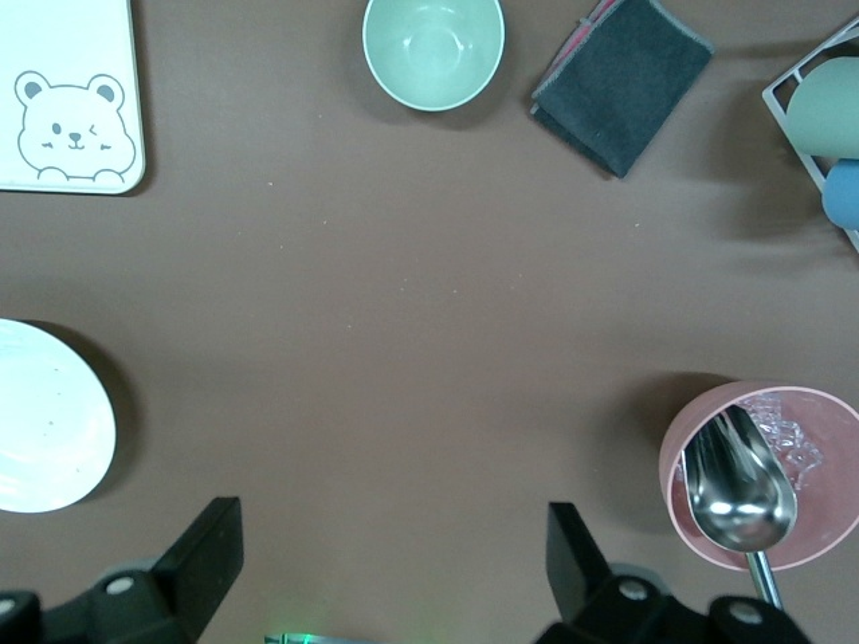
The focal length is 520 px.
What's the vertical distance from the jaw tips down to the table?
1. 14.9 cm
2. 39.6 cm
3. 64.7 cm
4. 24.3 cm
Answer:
2
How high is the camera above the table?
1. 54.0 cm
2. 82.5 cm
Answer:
1
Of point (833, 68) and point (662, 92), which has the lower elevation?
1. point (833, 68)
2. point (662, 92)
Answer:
2
